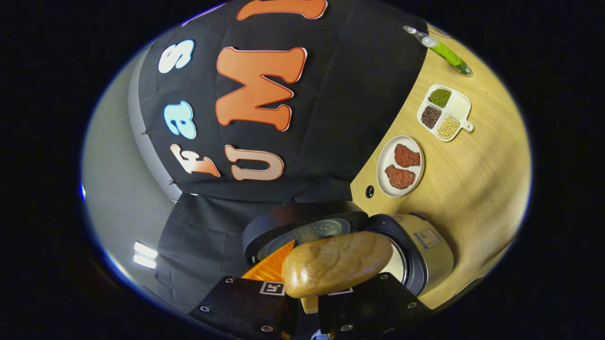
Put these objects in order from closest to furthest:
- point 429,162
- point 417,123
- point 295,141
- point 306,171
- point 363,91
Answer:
1. point 429,162
2. point 417,123
3. point 363,91
4. point 295,141
5. point 306,171

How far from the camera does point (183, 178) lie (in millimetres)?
814

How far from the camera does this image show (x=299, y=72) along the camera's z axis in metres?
0.388

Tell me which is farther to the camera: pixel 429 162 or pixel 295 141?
pixel 295 141

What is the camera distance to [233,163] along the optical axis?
0.698 meters

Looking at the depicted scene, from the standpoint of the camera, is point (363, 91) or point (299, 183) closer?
point (363, 91)

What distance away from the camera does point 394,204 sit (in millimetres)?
446

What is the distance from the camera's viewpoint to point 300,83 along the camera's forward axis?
1.379 feet

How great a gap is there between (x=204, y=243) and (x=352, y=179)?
113.8 centimetres

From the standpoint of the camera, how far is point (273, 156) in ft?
2.186

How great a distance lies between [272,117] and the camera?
0.518m

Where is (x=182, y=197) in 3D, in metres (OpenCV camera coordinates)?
(-0.995, 0.220, 0.934)

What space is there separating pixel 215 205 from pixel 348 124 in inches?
38.76

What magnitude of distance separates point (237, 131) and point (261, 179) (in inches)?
12.37

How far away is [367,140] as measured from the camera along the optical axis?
0.589 m

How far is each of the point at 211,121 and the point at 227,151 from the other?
0.181 metres

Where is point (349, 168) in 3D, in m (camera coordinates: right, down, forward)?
(0.227, -0.029, 0.723)

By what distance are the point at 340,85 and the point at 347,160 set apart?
0.382 meters

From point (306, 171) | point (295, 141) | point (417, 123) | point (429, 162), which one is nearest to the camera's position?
point (429, 162)

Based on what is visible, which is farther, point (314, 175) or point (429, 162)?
point (314, 175)

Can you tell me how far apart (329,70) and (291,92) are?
0.511 ft

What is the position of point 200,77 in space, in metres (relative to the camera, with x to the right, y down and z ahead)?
(-0.400, -0.424, 0.360)

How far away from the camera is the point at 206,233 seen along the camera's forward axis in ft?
2.866
